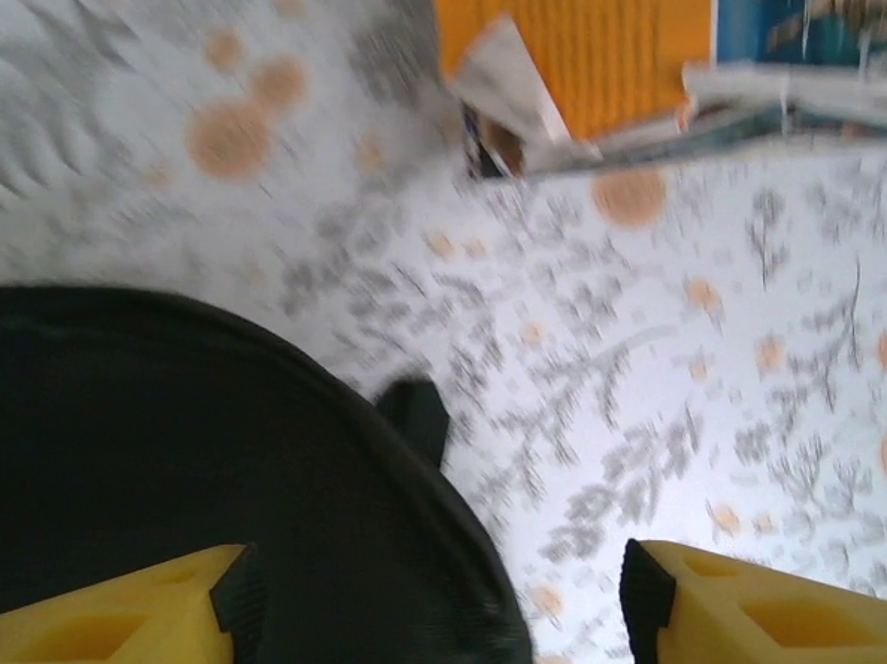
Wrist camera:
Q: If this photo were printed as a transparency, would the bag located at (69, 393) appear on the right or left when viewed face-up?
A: left
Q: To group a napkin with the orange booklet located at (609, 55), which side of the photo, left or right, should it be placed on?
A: right
